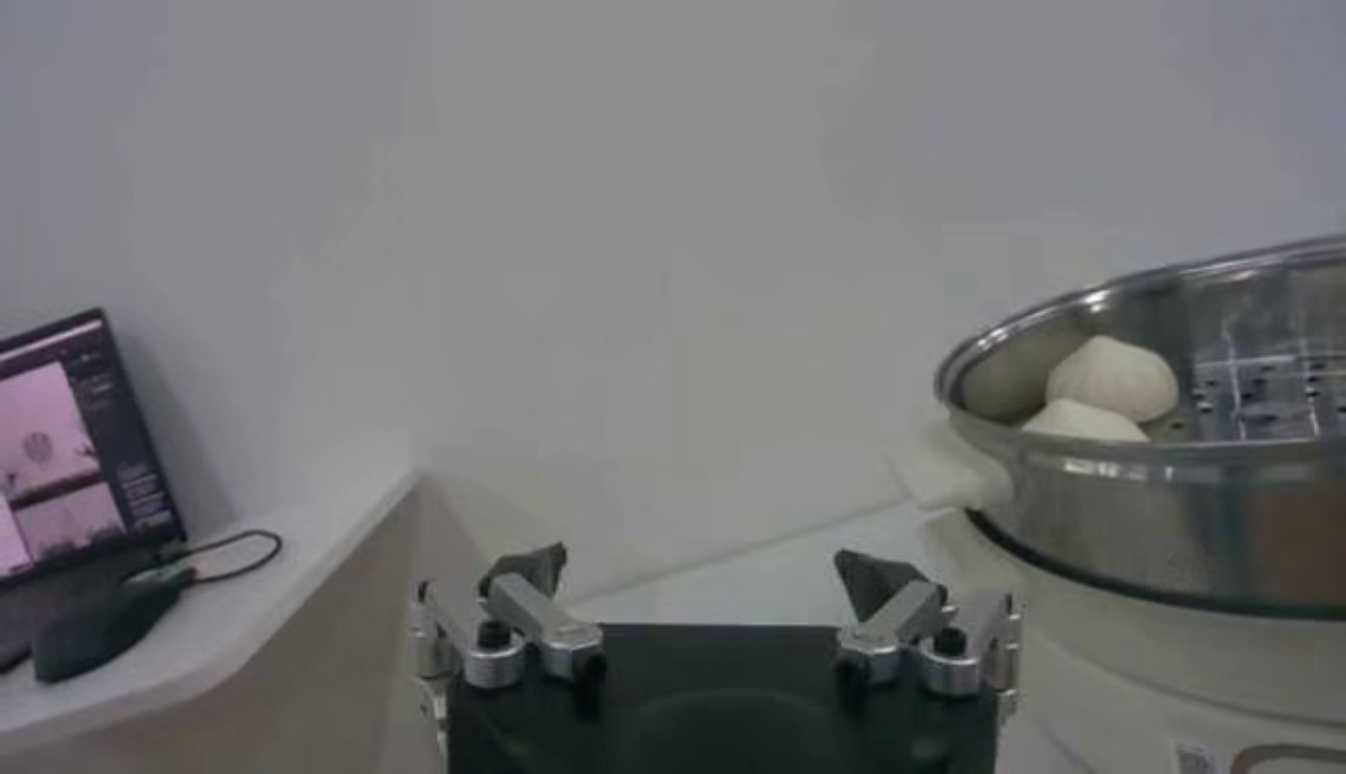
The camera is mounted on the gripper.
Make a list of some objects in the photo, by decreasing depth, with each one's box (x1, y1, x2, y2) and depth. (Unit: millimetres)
- laptop: [0, 309, 185, 671], 706 mm
- black computer mouse: [32, 570, 193, 684], 470 mm
- white steamed bun: [1045, 337, 1178, 423], 442 mm
- white steamed bun: [1022, 398, 1148, 442], 385 mm
- white electric cooker: [896, 236, 1346, 774], 281 mm
- metal steamer pot: [936, 236, 1346, 620], 255 mm

